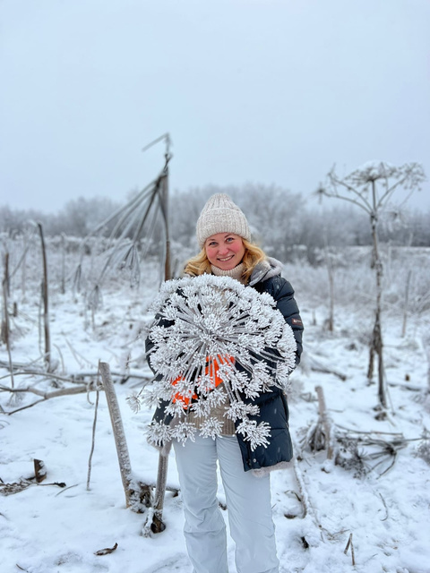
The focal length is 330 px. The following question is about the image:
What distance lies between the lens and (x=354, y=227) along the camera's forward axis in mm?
25797

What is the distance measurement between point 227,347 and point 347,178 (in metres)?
3.89

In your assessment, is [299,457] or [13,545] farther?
[299,457]

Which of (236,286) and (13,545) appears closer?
(236,286)

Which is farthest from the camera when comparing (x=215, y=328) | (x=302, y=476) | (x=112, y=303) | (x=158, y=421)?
(x=112, y=303)

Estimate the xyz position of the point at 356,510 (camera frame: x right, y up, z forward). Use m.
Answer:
(1.04, -1.65, 2.45)

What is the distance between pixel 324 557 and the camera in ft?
6.40

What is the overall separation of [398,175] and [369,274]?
12274mm

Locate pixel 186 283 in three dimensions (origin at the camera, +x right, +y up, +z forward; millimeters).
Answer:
(-122, 14, 1442)

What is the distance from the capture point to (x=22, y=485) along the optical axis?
210cm

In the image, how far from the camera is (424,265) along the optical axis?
40.9ft

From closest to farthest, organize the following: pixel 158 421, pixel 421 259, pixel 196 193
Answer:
pixel 158 421 < pixel 421 259 < pixel 196 193

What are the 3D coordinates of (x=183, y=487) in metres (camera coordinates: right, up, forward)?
(-0.15, -0.95, 1.57)

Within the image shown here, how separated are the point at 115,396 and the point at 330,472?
2090mm

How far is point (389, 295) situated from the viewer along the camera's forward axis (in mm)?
11484

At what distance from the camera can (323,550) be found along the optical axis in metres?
2.00

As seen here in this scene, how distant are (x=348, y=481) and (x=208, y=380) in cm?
237

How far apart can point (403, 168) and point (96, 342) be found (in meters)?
6.02

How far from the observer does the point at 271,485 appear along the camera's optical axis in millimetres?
2580

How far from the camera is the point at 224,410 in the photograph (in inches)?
57.5

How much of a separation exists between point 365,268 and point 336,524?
15564 millimetres

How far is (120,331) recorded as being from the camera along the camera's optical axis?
7262mm
